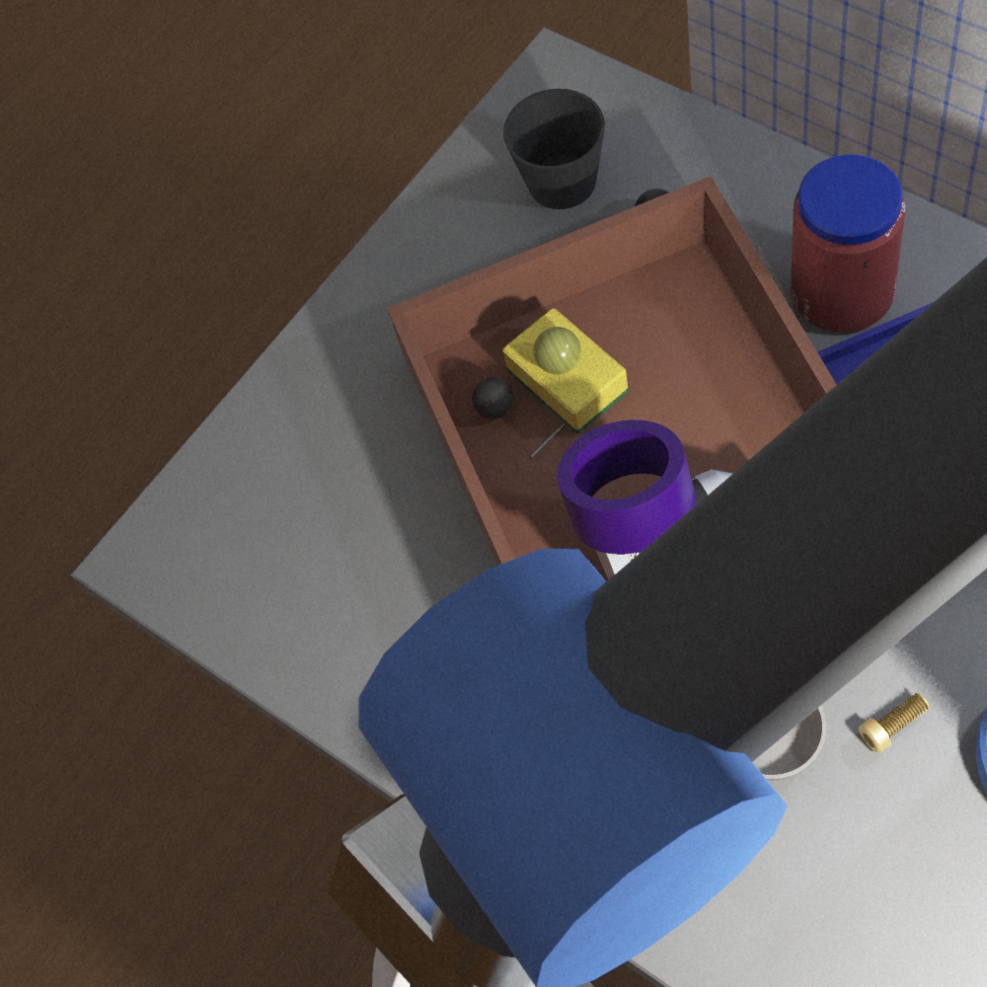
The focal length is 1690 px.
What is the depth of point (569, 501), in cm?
128.3
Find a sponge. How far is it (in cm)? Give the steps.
Location: (572, 387)
Endpoints: (523, 331), (607, 407)
Size in the image = √((607 − 523)² + (407 − 331)²) = 113 px
Real size ≈ 9.8 cm
Distance from the camera = focal length × real size ÷ size in the image = 1690 × 9.8 ÷ 113 = 146.6 cm
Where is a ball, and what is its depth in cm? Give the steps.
Location: (557, 350)
Endpoints: (533, 350), (580, 350)
Size in the image = 580 − 533 = 47 px
Real size ≈ 3.9 cm
Distance from the camera = focal length × real size ÷ size in the image = 1690 × 3.9 ÷ 47 = 140.2 cm
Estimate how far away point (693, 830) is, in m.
0.55
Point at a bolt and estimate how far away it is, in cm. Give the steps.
Location: (892, 722)
Endpoints: (865, 742), (924, 698)
Size in the image = √((924 − 865)² + (742 − 698)²) = 74 px
Real size ≈ 5.7 cm
Distance from the camera = focal length × real size ÷ size in the image = 1690 × 5.7 ÷ 74 = 130.2 cm
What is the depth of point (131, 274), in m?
2.43
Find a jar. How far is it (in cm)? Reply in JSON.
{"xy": [846, 243], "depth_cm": 133.6}
